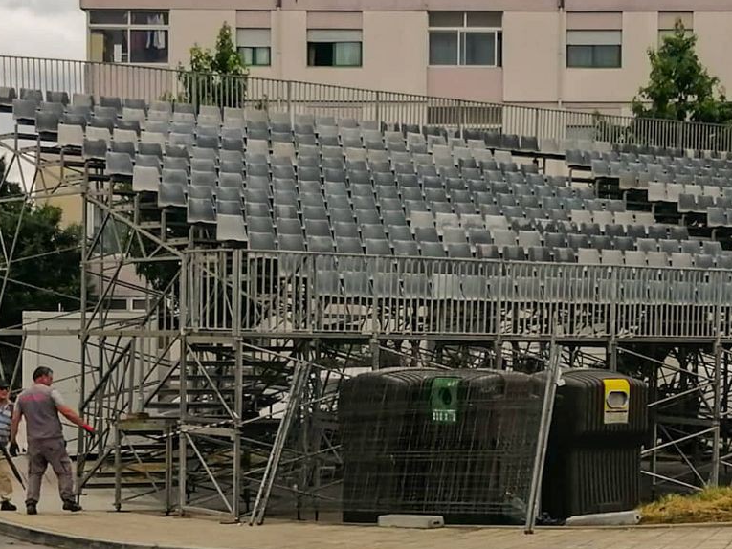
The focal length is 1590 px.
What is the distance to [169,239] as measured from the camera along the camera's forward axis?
2318 cm

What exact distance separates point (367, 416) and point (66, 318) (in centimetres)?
1168

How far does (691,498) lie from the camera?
17.8m

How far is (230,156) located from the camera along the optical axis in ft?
81.6

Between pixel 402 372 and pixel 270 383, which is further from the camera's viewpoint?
pixel 270 383

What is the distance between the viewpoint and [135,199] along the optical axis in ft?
73.6

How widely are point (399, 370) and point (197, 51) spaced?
20.8 m

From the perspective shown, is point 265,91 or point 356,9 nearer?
point 265,91

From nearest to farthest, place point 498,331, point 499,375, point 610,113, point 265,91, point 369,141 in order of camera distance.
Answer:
point 499,375 → point 498,331 → point 369,141 → point 265,91 → point 610,113

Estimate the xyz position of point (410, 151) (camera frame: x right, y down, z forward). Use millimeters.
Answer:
(789, -2201, 28416)

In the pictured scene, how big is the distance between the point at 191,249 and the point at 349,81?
3026 centimetres

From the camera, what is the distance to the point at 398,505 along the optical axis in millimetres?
17342

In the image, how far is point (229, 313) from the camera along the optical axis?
64.4 feet

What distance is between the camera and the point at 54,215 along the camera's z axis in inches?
2149

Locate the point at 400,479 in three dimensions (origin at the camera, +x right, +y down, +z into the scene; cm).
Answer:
(38, 225, 1733)

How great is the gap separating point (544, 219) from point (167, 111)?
6627mm

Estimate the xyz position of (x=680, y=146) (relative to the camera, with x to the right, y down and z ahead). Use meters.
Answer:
(7.25, -2.95, 36.33)

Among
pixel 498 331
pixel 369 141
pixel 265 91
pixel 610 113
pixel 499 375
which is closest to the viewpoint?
pixel 499 375

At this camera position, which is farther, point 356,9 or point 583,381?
point 356,9

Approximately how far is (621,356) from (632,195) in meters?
5.90

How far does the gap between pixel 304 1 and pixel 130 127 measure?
2521cm

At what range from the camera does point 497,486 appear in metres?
17.0

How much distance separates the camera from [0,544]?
55.2ft
